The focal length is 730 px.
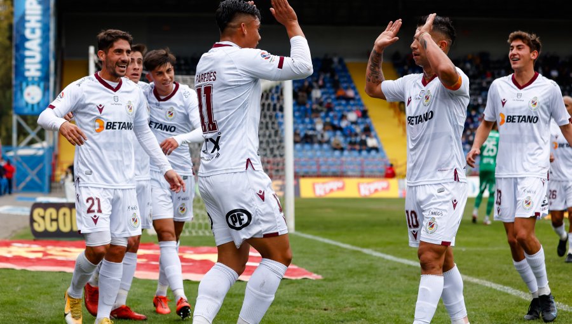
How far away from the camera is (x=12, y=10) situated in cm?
5400

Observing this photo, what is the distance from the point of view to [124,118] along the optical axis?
5570 mm

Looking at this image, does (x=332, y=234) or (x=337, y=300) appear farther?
(x=332, y=234)

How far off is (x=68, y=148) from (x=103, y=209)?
106 ft

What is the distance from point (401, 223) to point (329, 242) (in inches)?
176

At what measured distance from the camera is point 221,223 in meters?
4.53

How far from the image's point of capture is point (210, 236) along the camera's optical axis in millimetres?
14016

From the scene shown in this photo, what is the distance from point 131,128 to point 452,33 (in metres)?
2.52

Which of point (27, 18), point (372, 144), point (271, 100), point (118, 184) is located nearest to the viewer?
point (118, 184)

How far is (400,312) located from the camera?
6.34 metres

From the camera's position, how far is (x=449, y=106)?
15.8ft

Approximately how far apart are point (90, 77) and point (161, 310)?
2.22 meters

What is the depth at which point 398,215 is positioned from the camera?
19.2 metres

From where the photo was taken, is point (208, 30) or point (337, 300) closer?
point (337, 300)

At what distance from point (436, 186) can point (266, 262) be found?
1.25 m

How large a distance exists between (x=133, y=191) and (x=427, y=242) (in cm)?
231

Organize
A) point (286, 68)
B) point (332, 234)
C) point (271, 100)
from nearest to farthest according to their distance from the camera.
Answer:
point (286, 68), point (332, 234), point (271, 100)

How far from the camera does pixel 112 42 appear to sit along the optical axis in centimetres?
554

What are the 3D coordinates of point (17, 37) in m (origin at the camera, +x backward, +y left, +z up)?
(-29.97, 11.09, 5.16)

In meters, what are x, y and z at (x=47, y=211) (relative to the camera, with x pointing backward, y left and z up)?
(-12.45, 4.09, -0.86)

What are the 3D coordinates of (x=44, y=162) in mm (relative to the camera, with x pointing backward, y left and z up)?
(-32312, 10770, -42)

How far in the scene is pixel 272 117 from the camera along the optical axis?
17.1 m

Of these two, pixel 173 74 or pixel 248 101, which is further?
pixel 173 74
